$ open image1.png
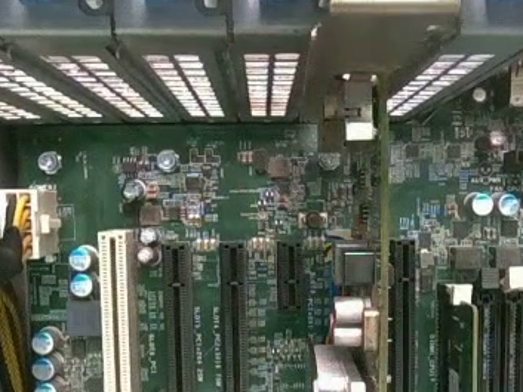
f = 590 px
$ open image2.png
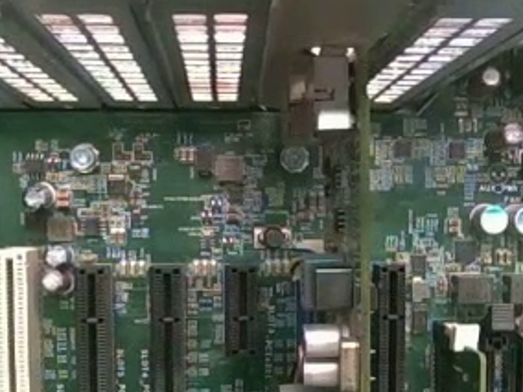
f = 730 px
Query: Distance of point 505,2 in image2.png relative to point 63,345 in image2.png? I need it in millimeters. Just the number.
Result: 148
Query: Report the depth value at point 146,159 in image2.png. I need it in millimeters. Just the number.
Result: 205
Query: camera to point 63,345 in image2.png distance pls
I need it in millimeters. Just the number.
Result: 201
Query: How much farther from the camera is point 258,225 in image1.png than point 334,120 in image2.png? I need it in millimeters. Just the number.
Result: 84
